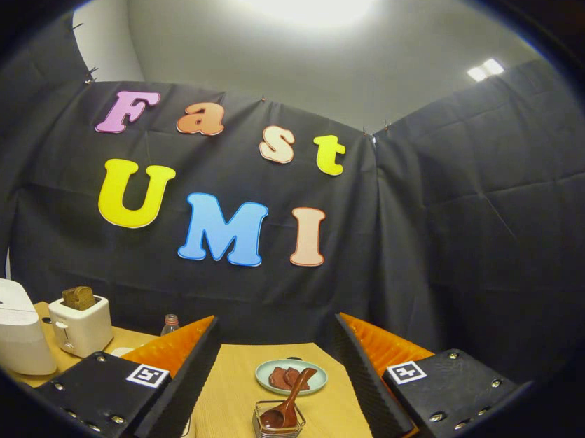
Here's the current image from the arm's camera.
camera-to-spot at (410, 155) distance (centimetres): 103.7
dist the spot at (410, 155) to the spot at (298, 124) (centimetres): 63.3
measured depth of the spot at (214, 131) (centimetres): 93.4
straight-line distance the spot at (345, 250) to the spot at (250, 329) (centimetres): 58.5
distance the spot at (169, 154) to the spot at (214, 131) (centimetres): 24.7
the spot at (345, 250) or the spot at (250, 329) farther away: spot at (345, 250)
